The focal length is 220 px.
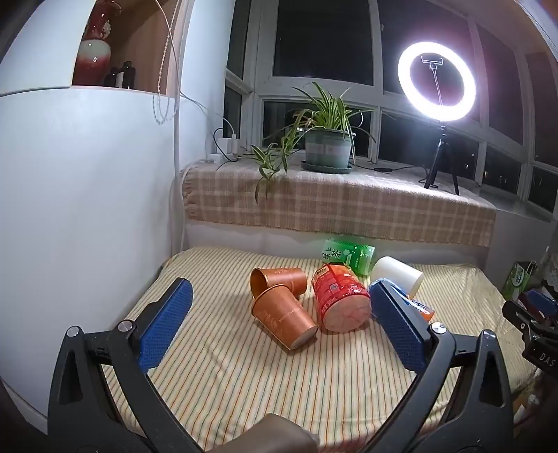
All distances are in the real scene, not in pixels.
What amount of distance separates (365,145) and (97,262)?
1.29 metres

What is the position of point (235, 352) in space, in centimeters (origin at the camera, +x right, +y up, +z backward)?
(-6.2, -18.7, -25.7)

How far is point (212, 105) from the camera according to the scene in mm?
625

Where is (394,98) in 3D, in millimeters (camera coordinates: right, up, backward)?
(654, 695, -957)

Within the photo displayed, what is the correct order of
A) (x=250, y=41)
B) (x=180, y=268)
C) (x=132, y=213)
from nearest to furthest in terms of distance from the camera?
(x=132, y=213) → (x=180, y=268) → (x=250, y=41)

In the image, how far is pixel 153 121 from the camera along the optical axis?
381mm

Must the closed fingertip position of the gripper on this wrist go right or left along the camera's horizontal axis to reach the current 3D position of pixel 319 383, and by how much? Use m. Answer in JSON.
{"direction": "right", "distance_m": 0.052}

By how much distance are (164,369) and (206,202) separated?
400 mm

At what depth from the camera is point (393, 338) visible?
0.247ft

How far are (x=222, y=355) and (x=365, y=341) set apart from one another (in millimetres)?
215

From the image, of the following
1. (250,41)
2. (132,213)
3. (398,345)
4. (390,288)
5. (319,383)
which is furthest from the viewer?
(250,41)

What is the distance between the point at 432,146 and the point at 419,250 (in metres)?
0.98

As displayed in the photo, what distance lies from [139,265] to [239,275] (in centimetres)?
22.8

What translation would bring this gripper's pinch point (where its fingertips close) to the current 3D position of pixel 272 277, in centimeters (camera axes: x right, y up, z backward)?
(-1.2, -5.6, -20.4)

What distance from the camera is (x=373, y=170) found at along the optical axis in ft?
2.27

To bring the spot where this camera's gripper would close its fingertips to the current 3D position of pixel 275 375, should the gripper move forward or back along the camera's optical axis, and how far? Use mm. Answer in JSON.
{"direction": "forward", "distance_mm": 98}

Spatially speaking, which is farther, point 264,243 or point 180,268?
point 264,243

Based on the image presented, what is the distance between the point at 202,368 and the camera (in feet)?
0.74

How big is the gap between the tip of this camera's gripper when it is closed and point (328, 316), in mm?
196

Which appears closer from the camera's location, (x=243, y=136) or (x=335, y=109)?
(x=335, y=109)

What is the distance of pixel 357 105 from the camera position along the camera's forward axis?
102.1 centimetres

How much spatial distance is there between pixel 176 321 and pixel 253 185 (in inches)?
16.75

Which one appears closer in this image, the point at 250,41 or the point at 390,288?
the point at 390,288

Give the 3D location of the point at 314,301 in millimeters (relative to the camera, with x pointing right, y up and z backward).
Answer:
(63, -148, -370)

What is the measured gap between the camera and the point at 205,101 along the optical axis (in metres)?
0.57

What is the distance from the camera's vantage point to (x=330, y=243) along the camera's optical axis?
18.71 inches

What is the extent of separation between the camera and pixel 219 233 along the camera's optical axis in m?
0.55
